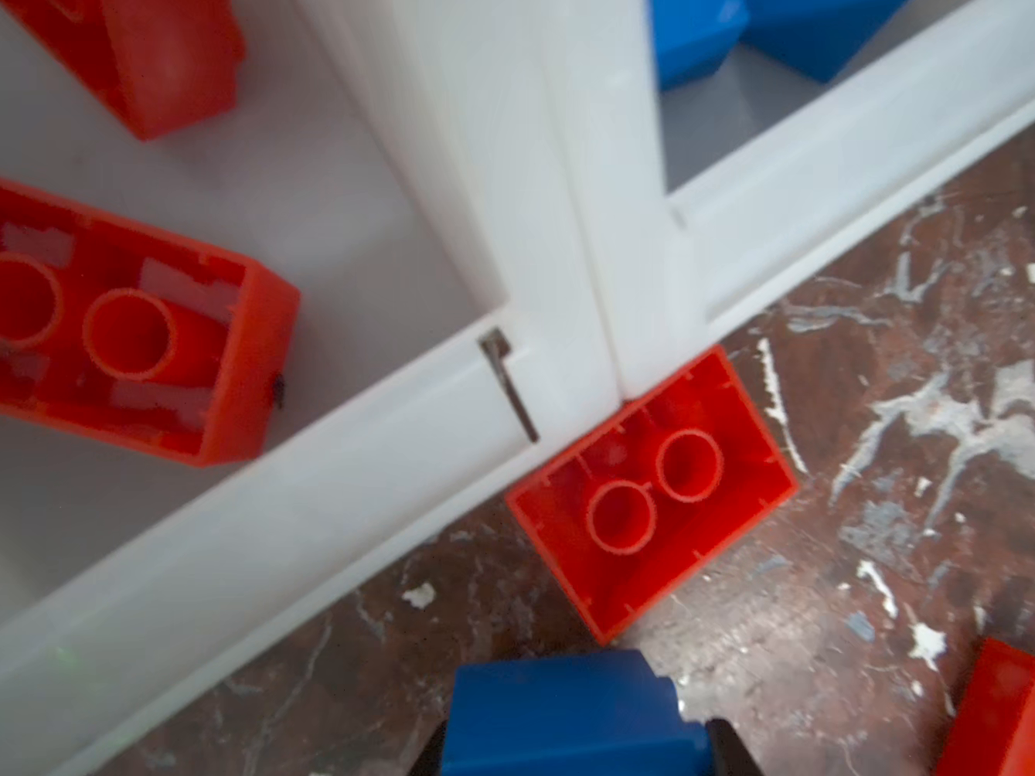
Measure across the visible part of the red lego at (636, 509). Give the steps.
True size: about 4.9 cm
Edge pixels: (553, 570), (761, 419)
Size in pixels = sqrt((761 - 553)^2 + (570 - 419)^2) = 257 px
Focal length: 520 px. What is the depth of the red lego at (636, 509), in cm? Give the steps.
Distance from the camera = focal length * true size / size in pixels = 520 * 4.9 / 257 = 9.9 cm
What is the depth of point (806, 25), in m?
0.11
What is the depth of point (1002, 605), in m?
0.14
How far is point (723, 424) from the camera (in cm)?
10.5
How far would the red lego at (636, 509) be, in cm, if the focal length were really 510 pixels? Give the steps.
Distance from the camera = focal length * true size / size in pixels = 510 * 4.9 / 257 = 9.7 cm
